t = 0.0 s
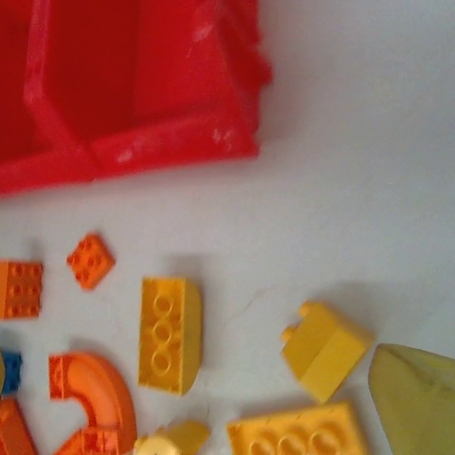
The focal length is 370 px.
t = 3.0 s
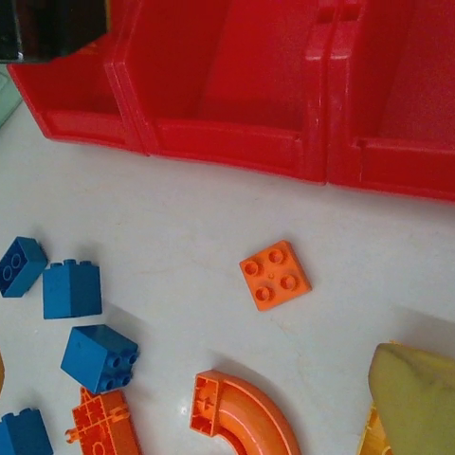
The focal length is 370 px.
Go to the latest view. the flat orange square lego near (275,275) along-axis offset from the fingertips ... 0.109 m
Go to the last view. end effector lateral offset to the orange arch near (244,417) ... Right by 0.033 m
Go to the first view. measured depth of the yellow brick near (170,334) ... 0.209 m
